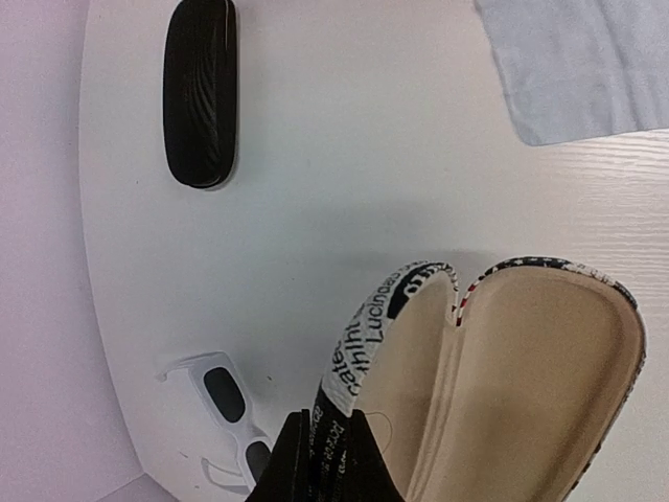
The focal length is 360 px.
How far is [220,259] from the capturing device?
0.942 feet

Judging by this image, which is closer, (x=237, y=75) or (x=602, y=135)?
(x=602, y=135)

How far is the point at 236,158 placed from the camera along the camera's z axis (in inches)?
10.24

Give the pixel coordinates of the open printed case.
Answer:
[524, 388]

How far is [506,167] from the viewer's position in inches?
6.45

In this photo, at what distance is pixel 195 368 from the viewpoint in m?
0.272

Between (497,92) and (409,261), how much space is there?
4.19 inches

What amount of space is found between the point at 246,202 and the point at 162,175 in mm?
119

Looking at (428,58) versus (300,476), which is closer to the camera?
(300,476)

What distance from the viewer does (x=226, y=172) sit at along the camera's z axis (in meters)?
0.249

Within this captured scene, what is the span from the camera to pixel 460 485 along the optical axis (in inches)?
4.50

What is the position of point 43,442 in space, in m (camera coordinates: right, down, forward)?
(-0.453, 0.319, 0.386)

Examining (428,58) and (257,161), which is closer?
(428,58)

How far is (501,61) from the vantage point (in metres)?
0.154

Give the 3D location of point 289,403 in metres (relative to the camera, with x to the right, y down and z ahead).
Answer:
(-0.029, 0.130, 0.272)

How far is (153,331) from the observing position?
14.69 inches

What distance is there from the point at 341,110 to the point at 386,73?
3.6 centimetres

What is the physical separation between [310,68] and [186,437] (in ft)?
1.418
